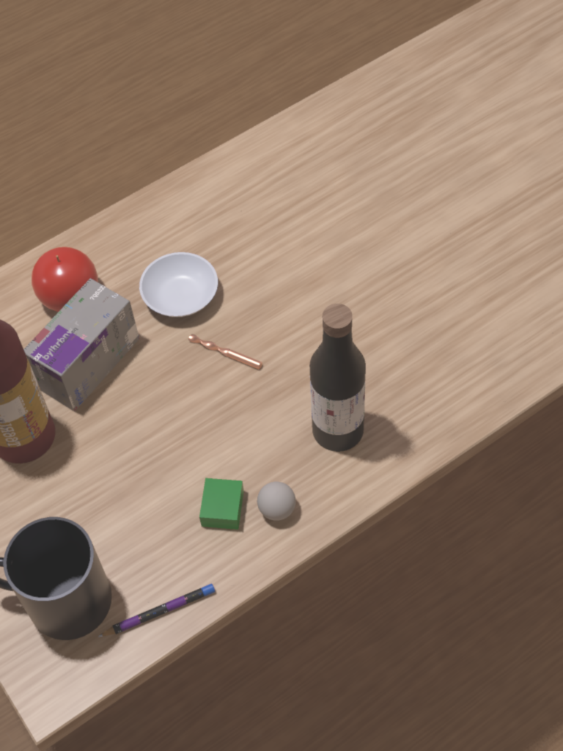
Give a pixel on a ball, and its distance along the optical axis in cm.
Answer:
(276, 501), 131.6 cm

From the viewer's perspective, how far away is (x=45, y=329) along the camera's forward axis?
4.589 ft

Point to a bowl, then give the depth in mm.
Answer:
(178, 284), 1521 mm

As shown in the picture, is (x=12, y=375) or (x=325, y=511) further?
(x=325, y=511)

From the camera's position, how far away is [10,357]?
124.8 centimetres

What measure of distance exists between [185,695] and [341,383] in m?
0.96

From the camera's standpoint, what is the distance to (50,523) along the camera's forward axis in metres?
1.24

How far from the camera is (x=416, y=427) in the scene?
1.40 m

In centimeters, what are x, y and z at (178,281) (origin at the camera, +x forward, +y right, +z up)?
(152.3, -12.9, 11.8)

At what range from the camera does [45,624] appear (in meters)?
1.25

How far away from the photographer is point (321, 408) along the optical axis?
1318 mm

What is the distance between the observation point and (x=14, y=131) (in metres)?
2.73

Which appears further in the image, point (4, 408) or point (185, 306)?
point (185, 306)

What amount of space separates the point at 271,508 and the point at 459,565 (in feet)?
2.95

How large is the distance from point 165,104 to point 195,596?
1699mm

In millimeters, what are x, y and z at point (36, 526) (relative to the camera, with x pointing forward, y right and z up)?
(1240, -251, -154)

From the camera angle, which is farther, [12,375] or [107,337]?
[107,337]

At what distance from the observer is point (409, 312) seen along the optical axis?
148.8 cm

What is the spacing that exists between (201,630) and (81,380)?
328mm
